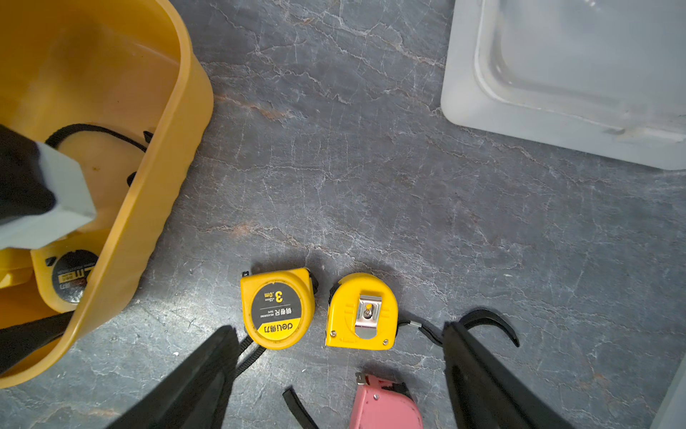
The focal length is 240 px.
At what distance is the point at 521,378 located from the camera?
22.8 centimetres

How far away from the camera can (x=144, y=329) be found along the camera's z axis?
20.5 centimetres

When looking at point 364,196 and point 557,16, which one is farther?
point 364,196

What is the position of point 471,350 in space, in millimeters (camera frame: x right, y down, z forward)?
(41, 41, 75)

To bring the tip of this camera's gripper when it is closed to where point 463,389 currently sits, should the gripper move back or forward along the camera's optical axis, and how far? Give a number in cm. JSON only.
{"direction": "back", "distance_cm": 1.8}

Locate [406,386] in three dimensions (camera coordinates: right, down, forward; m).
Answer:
(0.063, 0.153, 0.220)

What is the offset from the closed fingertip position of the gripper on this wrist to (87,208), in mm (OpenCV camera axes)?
(-118, -50, 17)

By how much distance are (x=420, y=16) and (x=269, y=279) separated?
26.7cm

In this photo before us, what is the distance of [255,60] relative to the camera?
0.726 feet

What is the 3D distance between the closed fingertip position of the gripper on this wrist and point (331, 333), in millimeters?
109

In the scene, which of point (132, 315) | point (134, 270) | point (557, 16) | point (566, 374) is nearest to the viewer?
point (557, 16)

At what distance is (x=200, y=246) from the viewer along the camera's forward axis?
21.1 cm

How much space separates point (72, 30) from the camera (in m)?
0.205

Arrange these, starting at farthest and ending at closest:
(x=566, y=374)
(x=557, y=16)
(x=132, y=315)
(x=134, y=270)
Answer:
(x=566, y=374)
(x=132, y=315)
(x=134, y=270)
(x=557, y=16)

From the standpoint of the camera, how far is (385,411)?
0.650 ft

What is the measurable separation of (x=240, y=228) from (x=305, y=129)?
102 mm

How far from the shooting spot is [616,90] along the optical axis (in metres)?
0.143

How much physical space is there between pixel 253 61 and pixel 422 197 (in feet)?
0.646

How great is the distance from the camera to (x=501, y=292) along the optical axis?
22.9cm

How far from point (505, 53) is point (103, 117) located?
1.030 feet

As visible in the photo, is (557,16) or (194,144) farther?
(194,144)

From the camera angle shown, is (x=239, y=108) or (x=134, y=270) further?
(x=239, y=108)

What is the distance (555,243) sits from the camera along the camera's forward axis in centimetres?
23.5

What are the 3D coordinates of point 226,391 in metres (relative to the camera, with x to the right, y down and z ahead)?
(-0.040, 0.061, 0.086)

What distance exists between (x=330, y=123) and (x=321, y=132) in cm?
1.1

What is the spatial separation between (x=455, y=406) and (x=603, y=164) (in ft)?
0.970

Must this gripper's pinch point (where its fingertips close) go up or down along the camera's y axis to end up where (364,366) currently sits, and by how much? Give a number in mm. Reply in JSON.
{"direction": "down", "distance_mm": 83}
